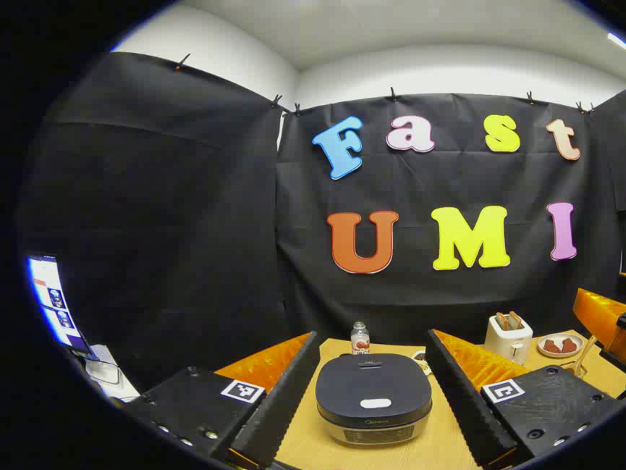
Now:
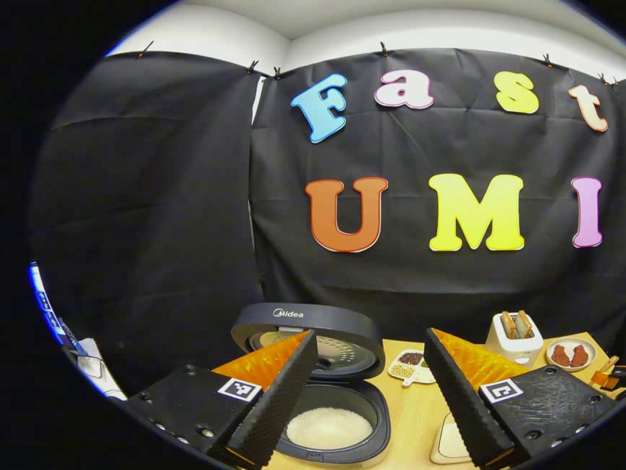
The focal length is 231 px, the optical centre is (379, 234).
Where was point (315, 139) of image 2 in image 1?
[335, 176]
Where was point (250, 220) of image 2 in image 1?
[274, 245]
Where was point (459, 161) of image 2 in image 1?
[456, 195]
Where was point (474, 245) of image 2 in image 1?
[469, 264]
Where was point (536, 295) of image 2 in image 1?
[524, 301]
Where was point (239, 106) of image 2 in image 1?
[265, 139]
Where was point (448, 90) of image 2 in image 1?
[446, 135]
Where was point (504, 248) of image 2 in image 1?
[494, 265]
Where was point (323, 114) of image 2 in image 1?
[342, 153]
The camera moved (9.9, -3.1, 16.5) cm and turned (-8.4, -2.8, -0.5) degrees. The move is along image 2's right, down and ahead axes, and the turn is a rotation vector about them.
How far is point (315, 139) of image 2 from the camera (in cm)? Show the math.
In image 1: (335, 176)
Lens distortion: too large to triangulate
Depth by eye ≈ 83.6 cm
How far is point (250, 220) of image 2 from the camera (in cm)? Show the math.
In image 1: (274, 245)
Lens distortion: too large to triangulate
Depth by eye ≈ 86.7 cm
